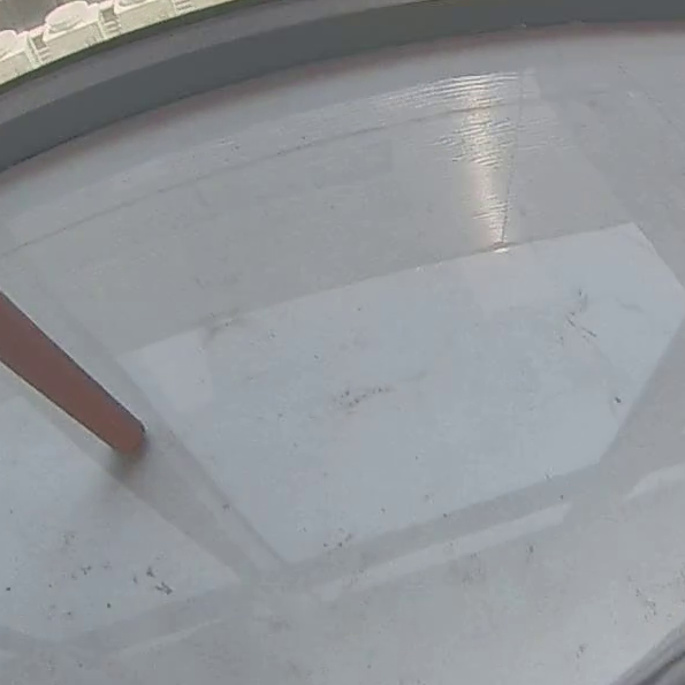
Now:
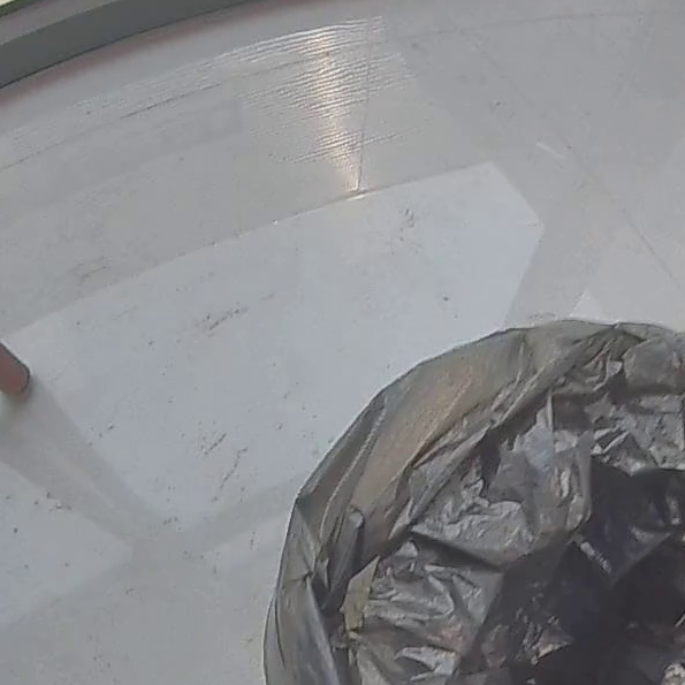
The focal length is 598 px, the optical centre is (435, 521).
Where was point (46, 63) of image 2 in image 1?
[197, 90]
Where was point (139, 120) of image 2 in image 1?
[291, 160]
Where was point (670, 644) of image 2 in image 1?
out of view
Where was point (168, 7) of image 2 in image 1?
[330, 40]
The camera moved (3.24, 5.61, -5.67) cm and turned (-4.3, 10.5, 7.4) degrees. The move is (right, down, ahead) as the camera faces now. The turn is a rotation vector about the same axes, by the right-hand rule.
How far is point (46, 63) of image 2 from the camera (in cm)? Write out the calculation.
Match in image 1: (197, 90)
Lens distortion: too large to triangulate
Depth by eye ≈ 48.3 cm
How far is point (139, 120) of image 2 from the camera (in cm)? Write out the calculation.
Match in image 1: (291, 160)
Lens distortion: too large to triangulate
Depth by eye ≈ 49.2 cm
